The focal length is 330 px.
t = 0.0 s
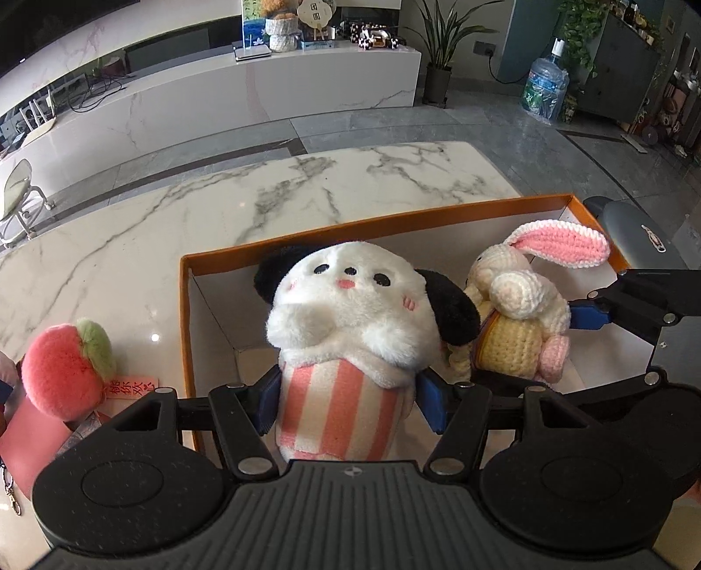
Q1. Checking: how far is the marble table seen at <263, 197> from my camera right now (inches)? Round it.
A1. 14

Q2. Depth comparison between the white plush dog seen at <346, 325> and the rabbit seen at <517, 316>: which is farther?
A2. rabbit

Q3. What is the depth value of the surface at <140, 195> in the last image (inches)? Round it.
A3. 14

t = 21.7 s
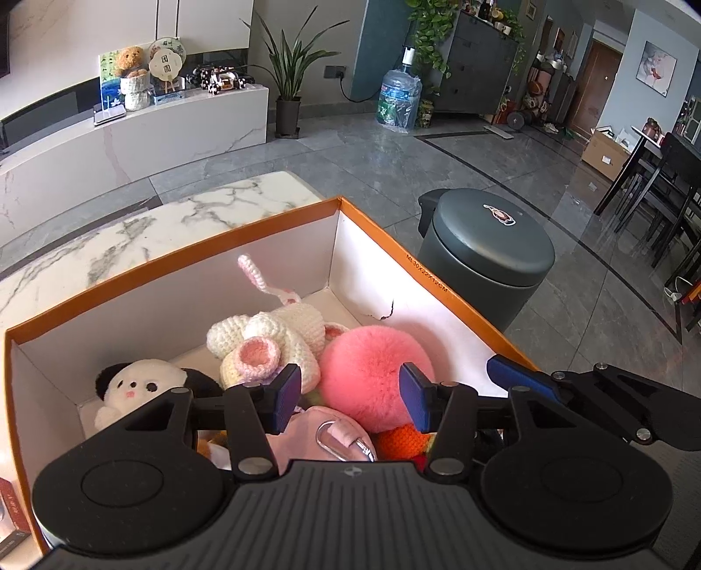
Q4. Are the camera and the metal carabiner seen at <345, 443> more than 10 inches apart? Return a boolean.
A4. false

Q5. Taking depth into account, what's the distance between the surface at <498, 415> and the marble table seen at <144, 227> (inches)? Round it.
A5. 18

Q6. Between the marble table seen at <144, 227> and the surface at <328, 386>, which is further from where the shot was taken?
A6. marble table seen at <144, 227>

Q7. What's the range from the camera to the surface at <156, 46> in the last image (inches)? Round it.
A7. 37

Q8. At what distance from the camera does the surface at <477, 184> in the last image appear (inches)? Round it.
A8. 64

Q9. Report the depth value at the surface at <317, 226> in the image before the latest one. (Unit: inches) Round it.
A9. 13

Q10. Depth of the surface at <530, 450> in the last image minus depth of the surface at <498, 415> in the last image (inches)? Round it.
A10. -1

